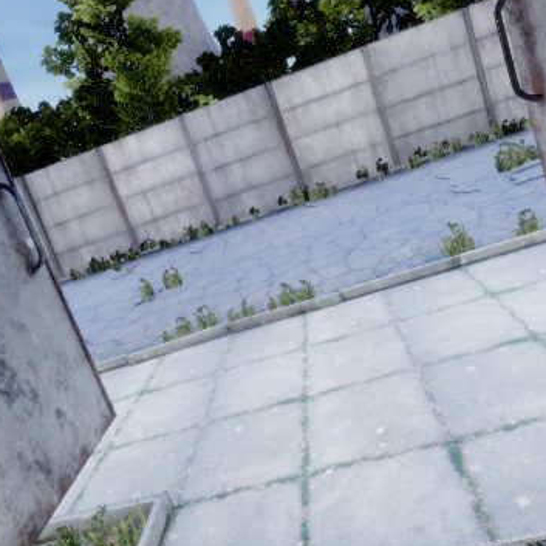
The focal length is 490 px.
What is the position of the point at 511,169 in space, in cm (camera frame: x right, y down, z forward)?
(477, -213, 1003)

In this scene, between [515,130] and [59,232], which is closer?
[515,130]

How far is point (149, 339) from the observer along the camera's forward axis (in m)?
7.60

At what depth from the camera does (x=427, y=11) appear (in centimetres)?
1769

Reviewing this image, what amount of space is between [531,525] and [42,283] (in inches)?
107

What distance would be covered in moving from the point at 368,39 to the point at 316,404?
69.9ft

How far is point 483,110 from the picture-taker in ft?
46.9

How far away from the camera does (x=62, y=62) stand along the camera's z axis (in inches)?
666

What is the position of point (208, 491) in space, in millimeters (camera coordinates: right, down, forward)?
(-489, 1587, 3790)

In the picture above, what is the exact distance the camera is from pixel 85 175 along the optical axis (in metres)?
15.7

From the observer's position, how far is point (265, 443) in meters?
4.11

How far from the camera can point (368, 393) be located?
4282 mm

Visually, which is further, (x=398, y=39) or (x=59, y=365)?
(x=398, y=39)

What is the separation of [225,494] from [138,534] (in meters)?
0.65

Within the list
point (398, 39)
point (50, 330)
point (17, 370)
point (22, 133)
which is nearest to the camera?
point (17, 370)

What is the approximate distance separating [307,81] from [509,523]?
13344 millimetres

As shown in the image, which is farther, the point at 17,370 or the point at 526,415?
the point at 526,415

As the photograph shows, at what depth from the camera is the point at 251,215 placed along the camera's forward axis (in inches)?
600

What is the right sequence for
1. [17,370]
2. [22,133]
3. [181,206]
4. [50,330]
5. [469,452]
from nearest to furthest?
[17,370]
[50,330]
[469,452]
[181,206]
[22,133]

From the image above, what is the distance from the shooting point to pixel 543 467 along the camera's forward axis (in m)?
3.01

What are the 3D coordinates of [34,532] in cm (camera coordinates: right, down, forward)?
(-87, 94, 186)

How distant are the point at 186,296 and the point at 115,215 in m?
7.97

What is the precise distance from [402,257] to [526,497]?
15.2ft
